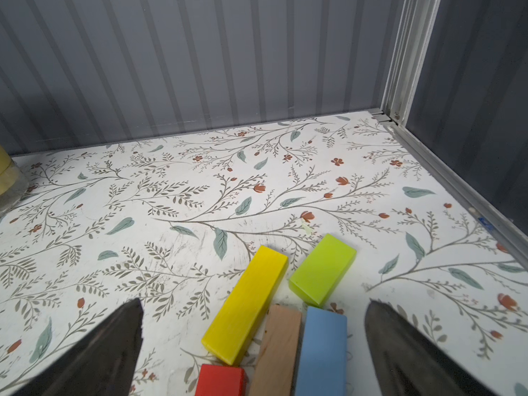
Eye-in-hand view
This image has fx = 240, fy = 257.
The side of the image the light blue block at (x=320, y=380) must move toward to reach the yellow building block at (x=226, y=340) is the left.
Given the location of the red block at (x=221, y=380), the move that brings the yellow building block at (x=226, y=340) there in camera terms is 0.0 in to the left, 0.5 in down and 0.7 in back.
